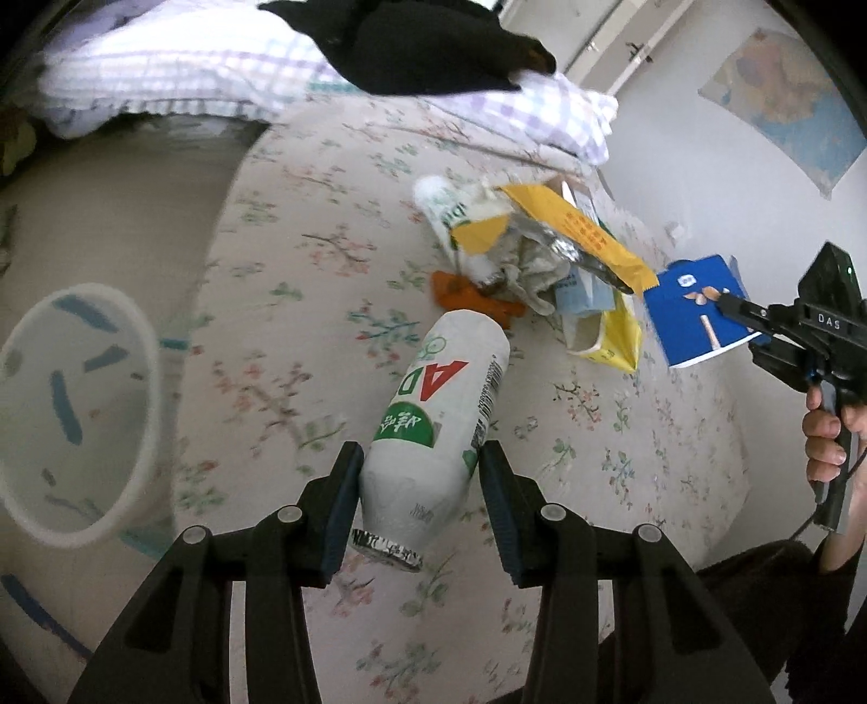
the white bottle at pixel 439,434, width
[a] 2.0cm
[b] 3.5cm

[b]

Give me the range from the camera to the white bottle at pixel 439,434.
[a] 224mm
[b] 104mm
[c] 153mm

[b]

